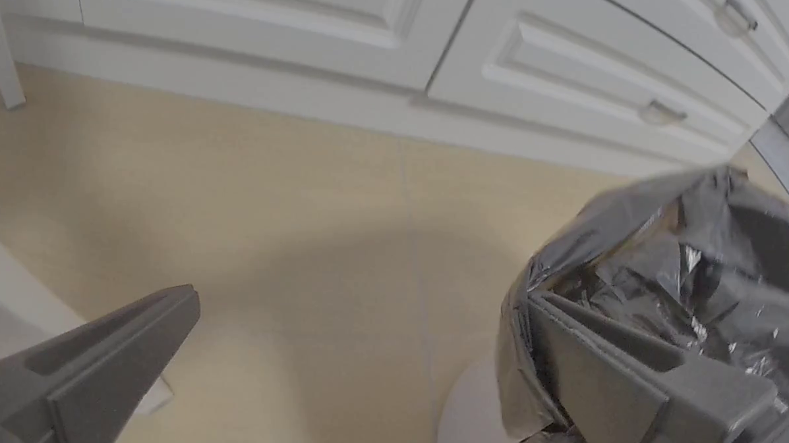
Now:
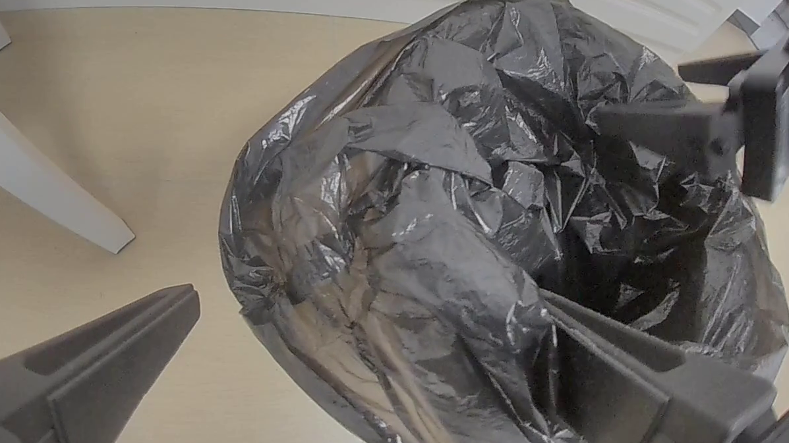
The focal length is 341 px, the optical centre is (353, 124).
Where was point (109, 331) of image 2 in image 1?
on the gripper
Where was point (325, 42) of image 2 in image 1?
[395, 166]
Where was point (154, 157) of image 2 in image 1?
[202, 294]
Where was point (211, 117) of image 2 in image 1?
[273, 249]
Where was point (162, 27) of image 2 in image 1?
[212, 125]
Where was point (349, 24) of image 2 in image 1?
[416, 146]
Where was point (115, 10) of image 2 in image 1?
[156, 94]
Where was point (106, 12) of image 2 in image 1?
[145, 95]
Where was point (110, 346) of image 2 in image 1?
on the gripper
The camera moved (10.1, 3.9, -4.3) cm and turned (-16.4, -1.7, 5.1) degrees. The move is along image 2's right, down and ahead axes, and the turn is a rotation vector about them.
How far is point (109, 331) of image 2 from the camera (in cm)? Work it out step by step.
Match in image 1: it moves with the camera, so can't triangulate
Estimated depth: about 5.7 cm
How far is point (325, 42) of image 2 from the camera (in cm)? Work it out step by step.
Match in image 1: (395, 166)
Lens distortion: small
With the camera's turn undone = (395, 166) rotated by (16.4, 1.7, -5.1) degrees = (405, 63)
Disparity in x = 405 - 325 = 80 px
Pixels from centre = 405 - 353 = 52 px
Depth = (focal length * move right - pixels from centre * move ahead) / disparity = (341 * 10.1 - 52 * (-4.3)) / 80 = (3444.1 - (-223.6)) / 80 = 3667.7 / 80 = 45.8 cm
